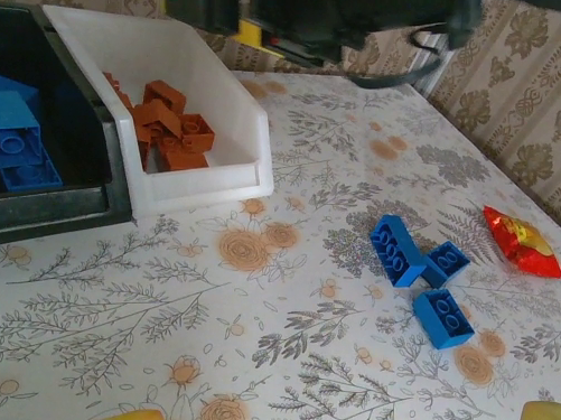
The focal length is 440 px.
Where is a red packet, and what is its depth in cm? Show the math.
Position in the image: (517, 239)
Edges: (485, 206), (555, 277)
Size in the image = √((555 - 485)² + (277 - 206)²) = 100 px
Physical size ≈ 11.7 cm
Distance = focal length · physical size / size in the image = 440 · 11.7 / 100 = 51.5 cm
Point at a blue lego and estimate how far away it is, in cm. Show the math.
Position in the image: (438, 313)
Edges: (424, 292), (457, 344)
Size in the image = √((457 - 424)² + (344 - 292)²) = 62 px
Physical size ≈ 5.2 cm
Distance = focal length · physical size / size in the image = 440 · 5.2 / 62 = 36.9 cm
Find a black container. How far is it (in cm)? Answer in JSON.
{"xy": [18, 46], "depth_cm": 32.6}
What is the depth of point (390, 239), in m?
0.413
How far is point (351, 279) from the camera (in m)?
0.387
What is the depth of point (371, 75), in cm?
72.9
